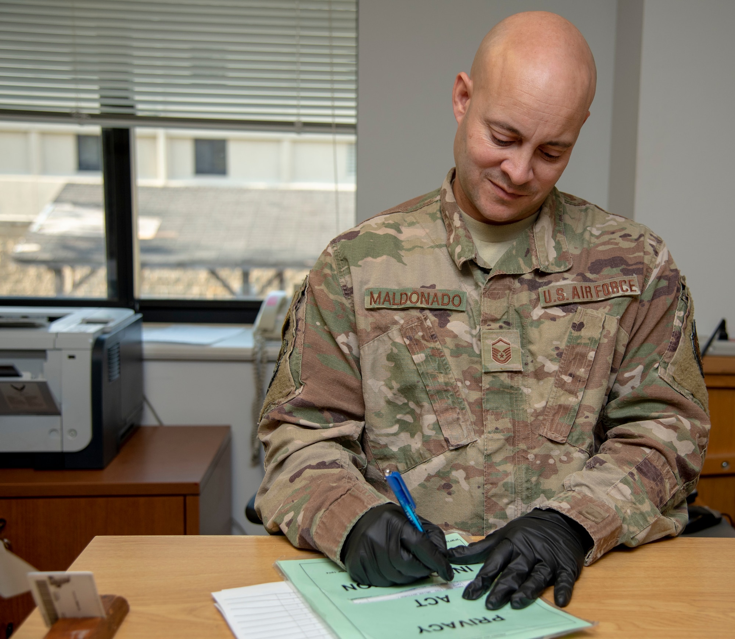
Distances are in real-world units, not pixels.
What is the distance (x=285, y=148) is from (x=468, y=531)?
1744mm

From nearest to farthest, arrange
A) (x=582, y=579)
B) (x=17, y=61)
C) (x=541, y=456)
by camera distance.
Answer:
(x=582, y=579) → (x=541, y=456) → (x=17, y=61)

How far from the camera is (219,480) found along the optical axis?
1.88m

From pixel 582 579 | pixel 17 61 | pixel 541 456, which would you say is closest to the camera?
pixel 582 579

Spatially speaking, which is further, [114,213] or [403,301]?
[114,213]

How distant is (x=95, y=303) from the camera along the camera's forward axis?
7.63ft

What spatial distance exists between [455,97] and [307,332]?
1.48ft

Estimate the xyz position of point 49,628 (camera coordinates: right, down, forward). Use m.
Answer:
(-0.29, 0.28, 0.59)

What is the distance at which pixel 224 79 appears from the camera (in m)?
2.13

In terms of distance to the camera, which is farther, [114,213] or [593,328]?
[114,213]

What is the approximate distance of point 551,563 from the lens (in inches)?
27.9

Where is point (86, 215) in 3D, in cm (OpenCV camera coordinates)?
(-102, -38, 234)

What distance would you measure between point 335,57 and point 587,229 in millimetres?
1338

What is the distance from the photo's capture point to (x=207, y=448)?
1.83 meters

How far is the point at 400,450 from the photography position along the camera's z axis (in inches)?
39.9

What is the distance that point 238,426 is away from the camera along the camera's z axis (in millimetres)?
2074

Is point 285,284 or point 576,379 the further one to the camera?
point 285,284

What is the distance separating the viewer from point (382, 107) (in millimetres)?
1950

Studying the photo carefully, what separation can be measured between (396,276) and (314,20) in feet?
4.58

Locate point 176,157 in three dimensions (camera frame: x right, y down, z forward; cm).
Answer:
(-71, -60, 238)

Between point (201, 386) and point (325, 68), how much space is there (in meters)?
1.11

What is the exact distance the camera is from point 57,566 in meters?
1.58

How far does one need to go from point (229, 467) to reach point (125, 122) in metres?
1.18
